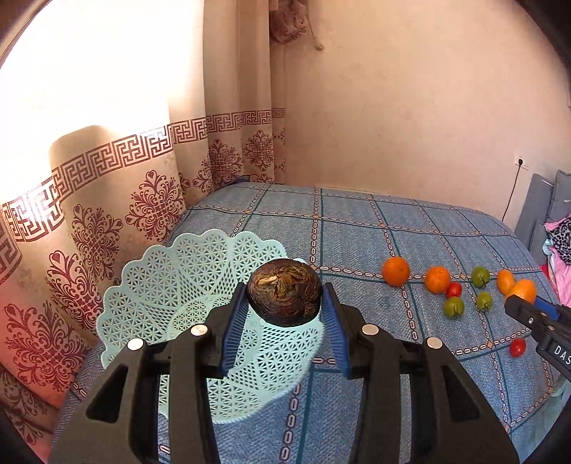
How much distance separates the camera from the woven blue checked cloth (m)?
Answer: Somewhere near 0.370 meters.
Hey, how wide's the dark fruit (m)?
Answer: Approximately 0.040 meters.
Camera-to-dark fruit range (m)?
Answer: Estimated at 0.107 meters.
